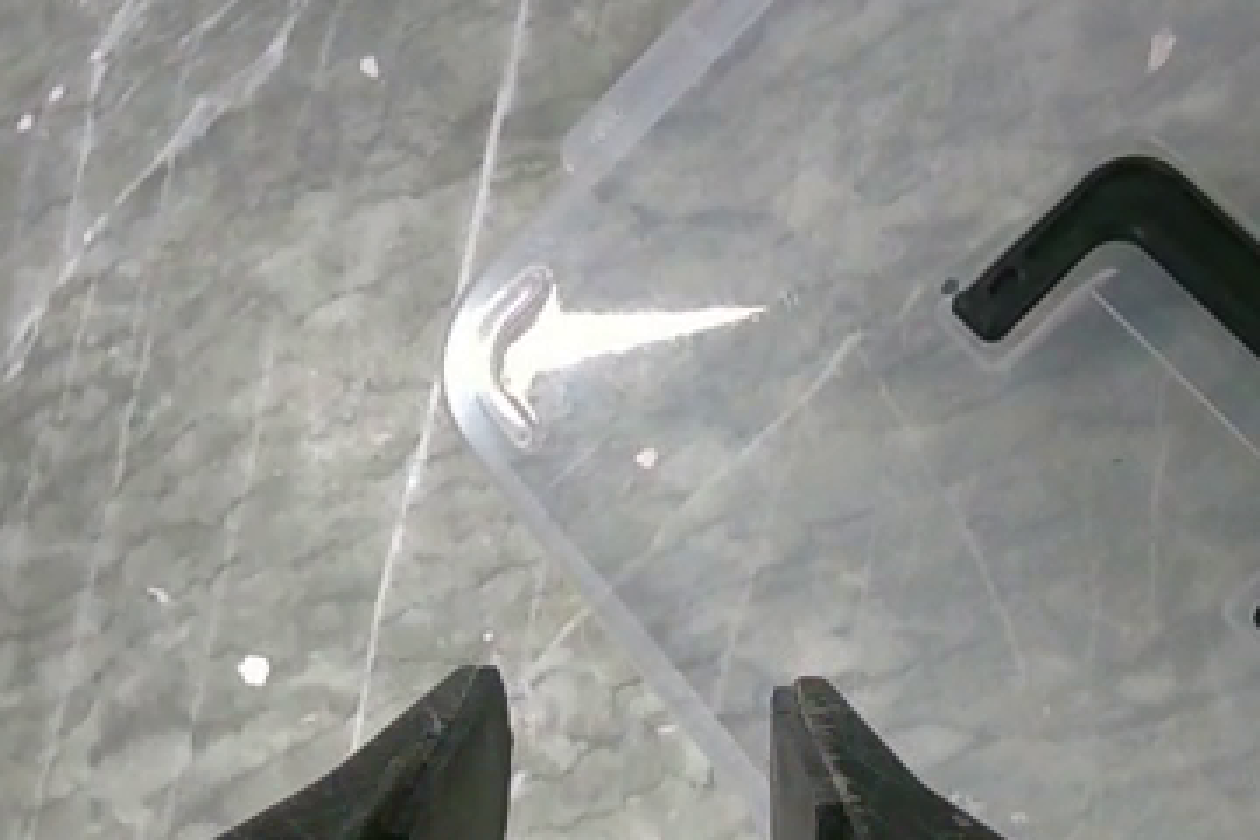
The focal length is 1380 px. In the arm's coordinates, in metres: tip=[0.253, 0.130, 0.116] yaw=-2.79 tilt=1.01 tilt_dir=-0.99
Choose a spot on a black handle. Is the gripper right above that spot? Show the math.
Black handle: pixel (1142, 204)
Where the gripper would land: (877, 680)
Gap right in the image ≈ 0.049 m
Gap up in the image ≈ 0.077 m
Image right, in the arm's axes = (cos(yaw), sin(yaw)) = (cos(-2.79), sin(-2.79)) = (-0.939, -0.344)
Image up, in the arm's axes = (-sin(yaw), cos(yaw)) = (0.344, -0.939)
Move = gap right × image right + gap up × image up = 0.049 × (-0.939, -0.344) + 0.077 × (0.344, -0.939) = (-0.020, -0.089) m
Target = tip + move = (0.253, 0.130) + (-0.020, -0.089) = (0.233, 0.041) m
Length of the move = √((-0.020)² + (-0.089)²) = 0.091 m
Lined up (within 0.02 m)? 0.091 ≥ 0.02, so no
